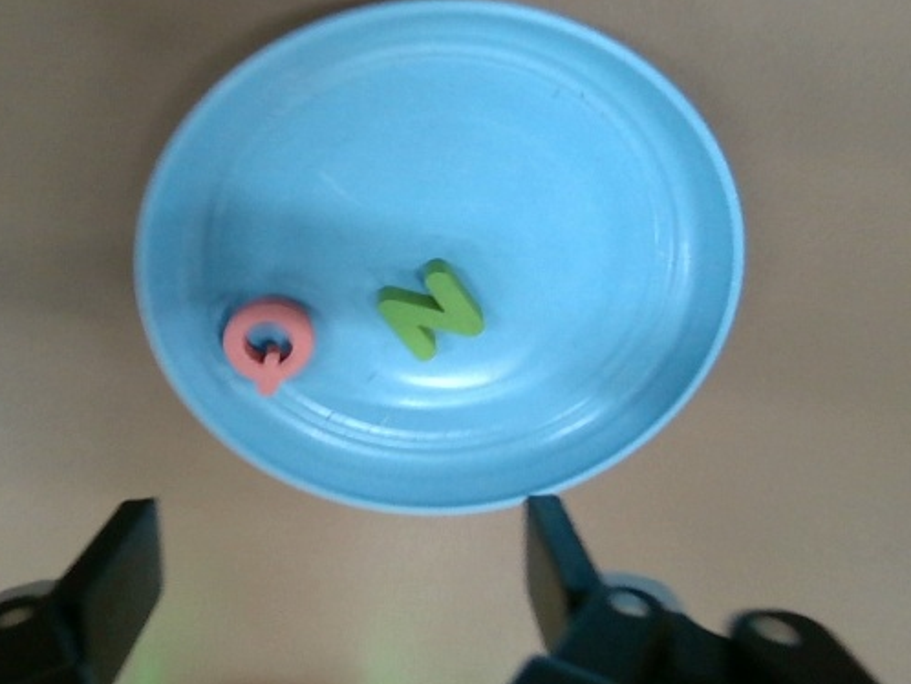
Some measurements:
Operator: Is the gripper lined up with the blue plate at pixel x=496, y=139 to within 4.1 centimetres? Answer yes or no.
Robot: no
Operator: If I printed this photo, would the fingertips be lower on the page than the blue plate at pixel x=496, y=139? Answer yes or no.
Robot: Yes.
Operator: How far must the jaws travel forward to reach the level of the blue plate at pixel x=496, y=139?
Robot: Roughly 0.072 metres.
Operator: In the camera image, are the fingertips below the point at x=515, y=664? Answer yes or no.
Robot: No.
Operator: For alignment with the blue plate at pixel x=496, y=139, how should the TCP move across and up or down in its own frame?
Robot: Right: 0.046 metres; up: 0.090 metres.
